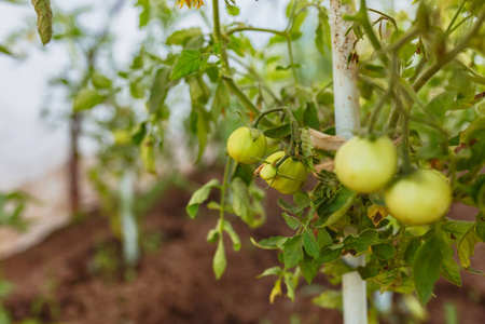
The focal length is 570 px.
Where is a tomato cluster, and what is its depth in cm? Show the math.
Pixel: (398, 191)
Edges: (338, 149), (446, 211)
Span in pixels = sqrt((446 - 338)^2 + (211 - 149)^2) = 125 px
Real span ≈ 8.7 cm
Distance from the camera = focal length * real span / span in pixels = 570 * 8.7 / 125 = 39.7 cm
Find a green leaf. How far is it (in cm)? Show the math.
Pixel: (427, 268)
Edges: (420, 302), (435, 234)
Span in pixels = sqrt((435 - 420)^2 + (302 - 234)^2) = 70 px
Real span ≈ 5.5 cm
Distance from the camera = focal length * real span / span in pixels = 570 * 5.5 / 70 = 44.8 cm
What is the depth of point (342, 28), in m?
0.574
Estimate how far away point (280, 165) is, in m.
0.520
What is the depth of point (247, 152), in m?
0.526
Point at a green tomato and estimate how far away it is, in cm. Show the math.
Pixel: (419, 197)
Edges: (386, 204), (451, 189)
Span in pixels = sqrt((451 - 386)^2 + (204 - 189)^2) = 67 px
Real span ≈ 4.7 cm
Distance from the camera = focal length * real span / span in pixels = 570 * 4.7 / 67 = 40.0 cm
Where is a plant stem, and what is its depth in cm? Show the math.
Pixel: (223, 190)
Edges: (220, 231), (227, 157)
Span in pixels = sqrt((227 - 220)^2 + (231 - 157)^2) = 74 px
Real span ≈ 8.7 cm
Distance from the camera = focal length * real span / span in pixels = 570 * 8.7 / 74 = 67.0 cm
